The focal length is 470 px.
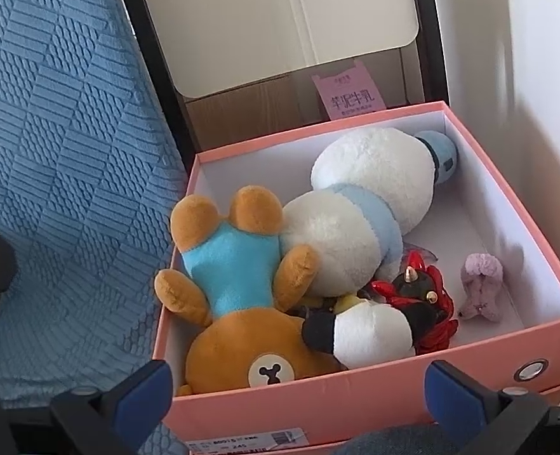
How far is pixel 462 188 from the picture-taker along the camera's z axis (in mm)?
496

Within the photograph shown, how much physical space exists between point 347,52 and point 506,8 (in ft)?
0.716

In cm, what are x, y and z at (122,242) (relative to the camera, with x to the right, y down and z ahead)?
(-19.5, 1.6, 56.7)

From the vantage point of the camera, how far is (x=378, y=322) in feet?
1.073

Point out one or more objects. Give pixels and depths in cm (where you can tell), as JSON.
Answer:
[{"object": "white sticker label", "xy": [251, 440]}, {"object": "blue quilted cushion", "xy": [39, 129], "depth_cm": 48.3}, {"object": "pink cardboard box", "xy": [355, 388], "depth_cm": 28.0}]

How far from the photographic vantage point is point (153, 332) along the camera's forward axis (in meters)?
0.500

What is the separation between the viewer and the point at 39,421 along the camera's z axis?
0.257 ft

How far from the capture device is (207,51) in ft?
1.635

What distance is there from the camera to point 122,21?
0.431 metres

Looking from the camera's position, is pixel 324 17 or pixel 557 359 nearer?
pixel 557 359

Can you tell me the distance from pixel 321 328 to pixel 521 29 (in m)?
0.420

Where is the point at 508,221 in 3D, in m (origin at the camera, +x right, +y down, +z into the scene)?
(0.195, -0.009, 0.372)

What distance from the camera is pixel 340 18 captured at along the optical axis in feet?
1.607

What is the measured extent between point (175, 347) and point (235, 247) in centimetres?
9.1

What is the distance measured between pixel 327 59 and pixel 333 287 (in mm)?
268

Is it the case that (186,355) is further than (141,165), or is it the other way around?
(141,165)

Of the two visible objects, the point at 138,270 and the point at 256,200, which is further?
the point at 138,270

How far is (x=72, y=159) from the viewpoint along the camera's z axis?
507 mm
